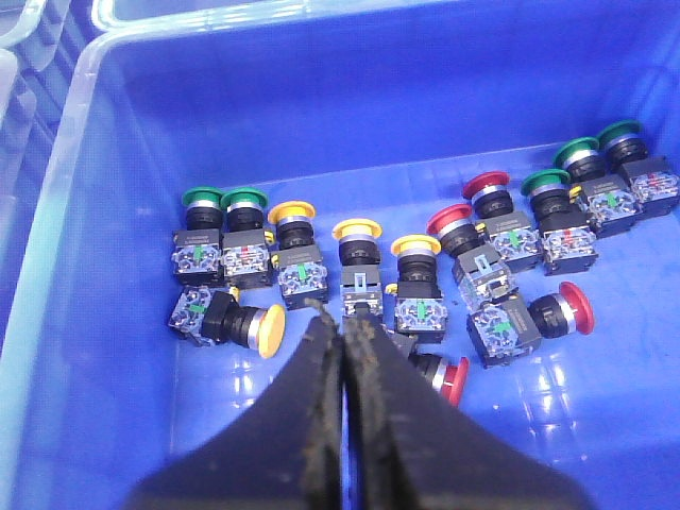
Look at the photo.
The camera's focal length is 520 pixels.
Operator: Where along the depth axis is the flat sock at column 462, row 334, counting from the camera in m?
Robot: I can't find the flat sock in this picture.
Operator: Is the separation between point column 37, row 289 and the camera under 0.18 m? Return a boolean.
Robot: False
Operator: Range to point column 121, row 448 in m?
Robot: Approximately 0.285 m.
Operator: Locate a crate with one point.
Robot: column 64, row 267
